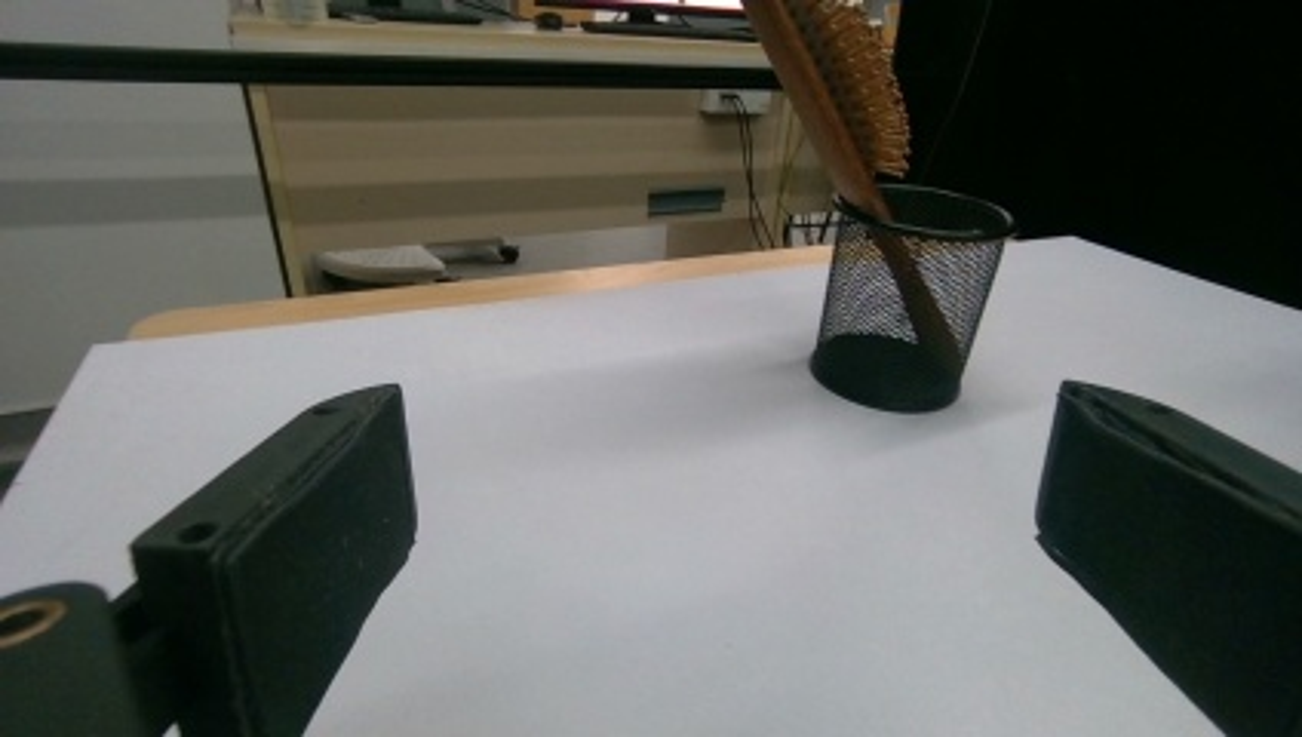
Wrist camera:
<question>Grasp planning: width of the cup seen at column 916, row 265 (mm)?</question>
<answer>roughly 76 millimeters</answer>
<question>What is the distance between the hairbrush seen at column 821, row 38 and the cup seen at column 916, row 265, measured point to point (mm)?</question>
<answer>Close to 109 millimeters.</answer>
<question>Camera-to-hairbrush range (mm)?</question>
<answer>Looks like 279 millimeters.</answer>
